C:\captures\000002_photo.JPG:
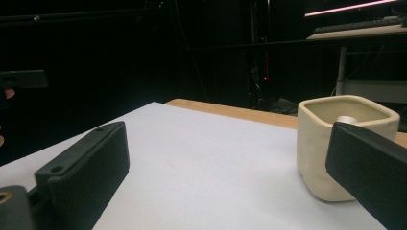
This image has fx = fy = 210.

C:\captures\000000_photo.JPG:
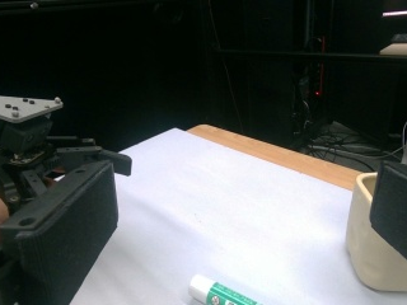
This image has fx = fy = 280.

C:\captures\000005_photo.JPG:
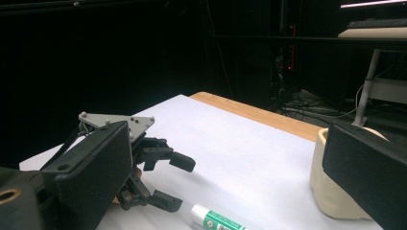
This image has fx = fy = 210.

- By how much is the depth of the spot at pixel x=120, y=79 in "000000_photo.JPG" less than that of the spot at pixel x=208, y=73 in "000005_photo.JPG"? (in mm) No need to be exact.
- 271 mm
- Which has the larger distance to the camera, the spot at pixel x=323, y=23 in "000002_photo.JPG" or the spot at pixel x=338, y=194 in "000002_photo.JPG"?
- the spot at pixel x=323, y=23 in "000002_photo.JPG"
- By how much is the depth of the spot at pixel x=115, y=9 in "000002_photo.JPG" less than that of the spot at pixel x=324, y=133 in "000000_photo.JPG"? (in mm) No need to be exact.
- 902 mm
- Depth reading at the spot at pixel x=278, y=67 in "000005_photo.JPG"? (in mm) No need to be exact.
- 1795 mm
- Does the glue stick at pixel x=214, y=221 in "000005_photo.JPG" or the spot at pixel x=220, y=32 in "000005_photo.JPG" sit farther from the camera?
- the spot at pixel x=220, y=32 in "000005_photo.JPG"
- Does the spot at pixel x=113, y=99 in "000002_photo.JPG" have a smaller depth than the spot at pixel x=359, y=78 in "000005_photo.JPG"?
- yep
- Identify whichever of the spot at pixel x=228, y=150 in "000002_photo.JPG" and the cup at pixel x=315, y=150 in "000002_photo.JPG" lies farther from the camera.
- the spot at pixel x=228, y=150 in "000002_photo.JPG"
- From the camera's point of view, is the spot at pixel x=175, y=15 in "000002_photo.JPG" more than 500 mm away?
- yep
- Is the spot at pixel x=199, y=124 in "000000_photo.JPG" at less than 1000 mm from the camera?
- nope
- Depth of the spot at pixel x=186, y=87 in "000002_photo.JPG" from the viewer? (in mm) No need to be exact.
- 1488 mm
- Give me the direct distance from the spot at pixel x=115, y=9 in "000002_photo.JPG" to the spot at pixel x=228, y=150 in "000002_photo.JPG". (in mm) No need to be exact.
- 1099 mm
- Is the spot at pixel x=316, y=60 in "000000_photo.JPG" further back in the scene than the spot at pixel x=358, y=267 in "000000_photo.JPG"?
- yep
